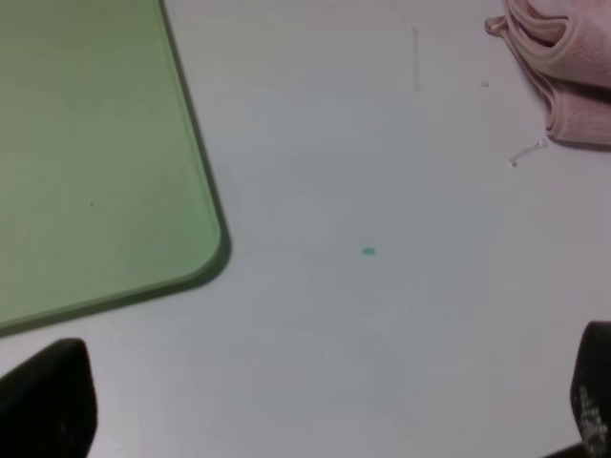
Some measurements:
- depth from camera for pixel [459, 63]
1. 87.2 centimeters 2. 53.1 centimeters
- 2
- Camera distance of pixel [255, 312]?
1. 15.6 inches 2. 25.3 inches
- 1
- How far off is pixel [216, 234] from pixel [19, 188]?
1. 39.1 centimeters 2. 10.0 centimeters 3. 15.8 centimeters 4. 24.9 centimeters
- 3
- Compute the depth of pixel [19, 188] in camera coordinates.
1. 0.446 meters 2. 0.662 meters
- 1
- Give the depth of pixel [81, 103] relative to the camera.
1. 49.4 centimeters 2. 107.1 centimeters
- 1
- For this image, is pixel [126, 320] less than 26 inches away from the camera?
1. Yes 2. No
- 1
